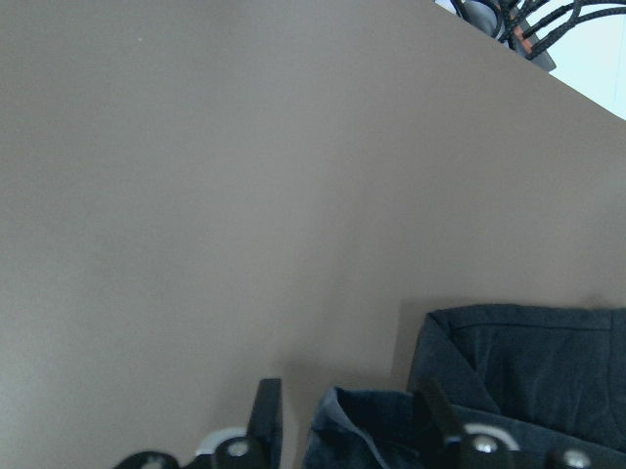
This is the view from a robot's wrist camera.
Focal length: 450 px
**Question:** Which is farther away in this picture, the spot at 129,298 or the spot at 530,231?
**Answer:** That would be the spot at 530,231.

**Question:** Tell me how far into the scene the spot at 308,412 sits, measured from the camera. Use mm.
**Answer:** Looks like 207 millimetres.

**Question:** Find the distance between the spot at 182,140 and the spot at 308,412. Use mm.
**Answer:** I'd say 143 millimetres.

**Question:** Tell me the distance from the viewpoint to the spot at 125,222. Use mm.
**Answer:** Roughly 205 millimetres from the viewpoint.

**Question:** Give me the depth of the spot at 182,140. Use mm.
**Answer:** The camera is 223 millimetres from the spot at 182,140.

